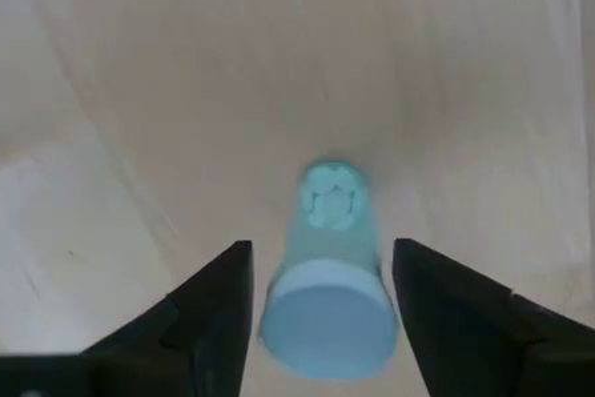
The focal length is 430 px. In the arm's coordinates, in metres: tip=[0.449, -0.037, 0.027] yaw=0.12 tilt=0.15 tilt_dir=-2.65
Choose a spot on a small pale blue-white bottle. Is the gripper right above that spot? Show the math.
Small pale blue-white bottle: pixel (326, 284)
Where the gripper would land: (328, 260)
Offset right in the picture ~ 0.000 m
Offset up in the picture ~ 0.011 m (measured parallel to the ground, though from here the point appears below the landing spot)
Picture right, in the arm's axes = (cos(yaw), sin(yaw)) = (cos(0.12), sin(0.12)) = (0.993, 0.120)
Picture up, in the arm's axes = (-sin(yaw), cos(yaw)) = (-0.120, 0.993)
Move = offset right * picture right + offset up * picture up = 0.000 * (0.993, 0.120) + 0.011 * (-0.120, 0.993) = (-0.001, 0.011) m
Target = tip + move = (0.449, -0.037) + (-0.001, 0.011) = (0.448, -0.026) m
Length of the move = sqrt((-0.001)**2 + 0.011**2) = 0.011 m
Lined up (within 0.02 m)? 0.011 < 0.02, so yes
